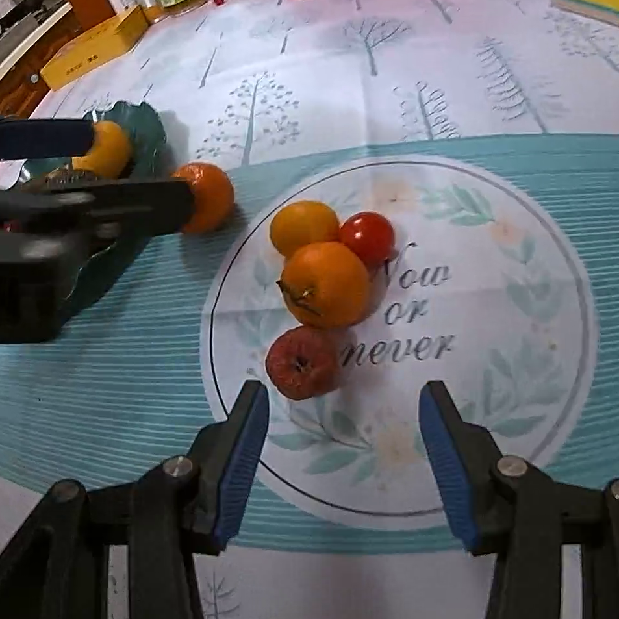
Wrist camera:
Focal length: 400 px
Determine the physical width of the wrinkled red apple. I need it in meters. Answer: 0.032 m.
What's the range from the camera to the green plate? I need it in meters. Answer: 0.285 m.
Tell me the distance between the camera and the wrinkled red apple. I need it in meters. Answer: 0.161 m.
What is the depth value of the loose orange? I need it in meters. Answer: 0.213 m.
